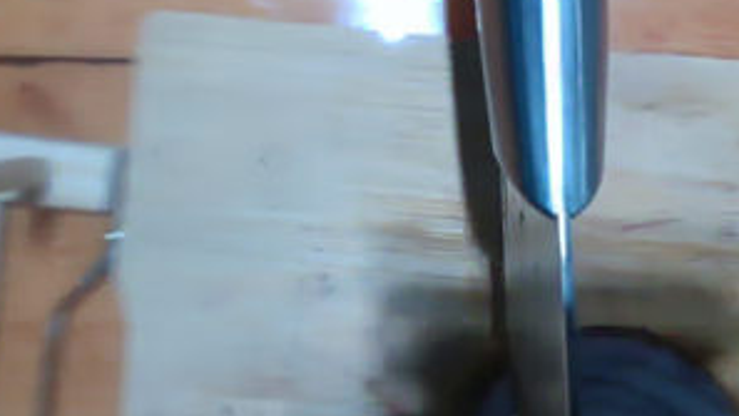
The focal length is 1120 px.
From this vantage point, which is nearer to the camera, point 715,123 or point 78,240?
point 715,123

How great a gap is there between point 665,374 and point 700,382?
1.0 cm

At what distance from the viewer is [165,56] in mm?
328

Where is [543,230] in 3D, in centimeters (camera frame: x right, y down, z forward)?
(2.9, 0.4, 18.5)

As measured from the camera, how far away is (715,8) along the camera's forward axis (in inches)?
13.25

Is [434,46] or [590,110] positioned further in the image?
[434,46]

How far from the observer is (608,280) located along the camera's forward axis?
1.066 feet

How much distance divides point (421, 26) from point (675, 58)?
7.5 centimetres

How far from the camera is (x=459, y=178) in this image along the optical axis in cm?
32.6

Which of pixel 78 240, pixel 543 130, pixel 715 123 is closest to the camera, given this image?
pixel 543 130

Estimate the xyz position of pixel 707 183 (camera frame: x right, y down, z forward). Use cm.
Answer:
(9.7, -0.7, 32.2)

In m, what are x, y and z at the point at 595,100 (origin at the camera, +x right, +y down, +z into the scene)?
(0.036, -0.017, 0.181)

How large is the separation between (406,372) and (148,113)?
10.7cm

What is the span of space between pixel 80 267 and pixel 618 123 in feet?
0.553

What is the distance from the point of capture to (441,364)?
12.93 inches

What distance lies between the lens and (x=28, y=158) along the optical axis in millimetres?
326

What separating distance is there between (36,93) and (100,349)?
0.082 meters

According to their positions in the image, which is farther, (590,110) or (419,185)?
(419,185)

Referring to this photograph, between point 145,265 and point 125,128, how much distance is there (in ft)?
0.149

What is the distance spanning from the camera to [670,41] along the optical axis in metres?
0.338

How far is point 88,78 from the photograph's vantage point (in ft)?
1.138

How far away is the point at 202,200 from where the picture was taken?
0.329 meters

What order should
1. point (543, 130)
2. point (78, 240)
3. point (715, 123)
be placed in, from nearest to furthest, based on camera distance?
point (543, 130)
point (715, 123)
point (78, 240)
